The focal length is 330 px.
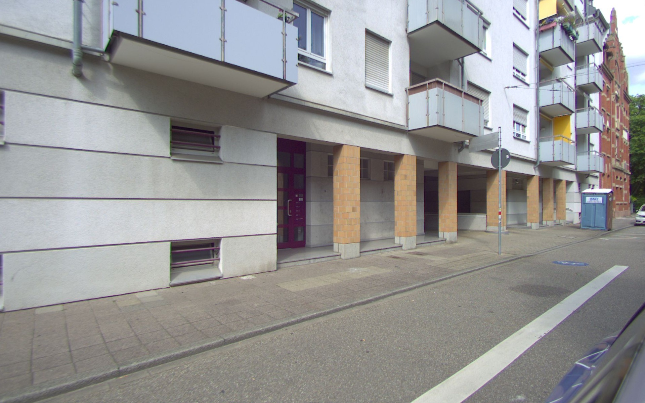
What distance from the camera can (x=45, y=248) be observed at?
15.2 feet

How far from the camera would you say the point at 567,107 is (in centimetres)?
1797

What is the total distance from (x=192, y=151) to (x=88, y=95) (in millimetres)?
1735

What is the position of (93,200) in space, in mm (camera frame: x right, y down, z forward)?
(-3364, 47, 5003)

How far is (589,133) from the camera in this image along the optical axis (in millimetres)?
24803

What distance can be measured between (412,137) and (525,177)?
545 inches

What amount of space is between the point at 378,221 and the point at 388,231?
58 cm

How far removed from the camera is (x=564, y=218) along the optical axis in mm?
20870

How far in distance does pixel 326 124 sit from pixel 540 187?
15164 millimetres

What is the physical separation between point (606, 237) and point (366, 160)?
38.3ft

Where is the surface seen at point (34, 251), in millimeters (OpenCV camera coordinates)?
(-3859, 706, 4537)

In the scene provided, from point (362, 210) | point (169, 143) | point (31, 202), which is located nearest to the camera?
point (31, 202)

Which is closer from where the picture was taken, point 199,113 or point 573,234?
point 199,113

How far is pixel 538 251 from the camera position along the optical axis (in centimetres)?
1048

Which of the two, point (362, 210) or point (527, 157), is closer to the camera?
point (362, 210)

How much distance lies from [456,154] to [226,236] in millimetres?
9093

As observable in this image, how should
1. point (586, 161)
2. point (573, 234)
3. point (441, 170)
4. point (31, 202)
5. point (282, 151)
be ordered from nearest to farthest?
point (31, 202) < point (282, 151) < point (441, 170) < point (573, 234) < point (586, 161)

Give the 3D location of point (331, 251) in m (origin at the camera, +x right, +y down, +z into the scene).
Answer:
(0.36, 1.44, 9.38)

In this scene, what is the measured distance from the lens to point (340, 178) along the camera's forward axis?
8.49m

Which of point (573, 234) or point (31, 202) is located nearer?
point (31, 202)

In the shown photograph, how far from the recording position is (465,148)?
12473 mm

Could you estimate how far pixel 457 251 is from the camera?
9.87 metres

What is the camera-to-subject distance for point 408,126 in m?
9.93
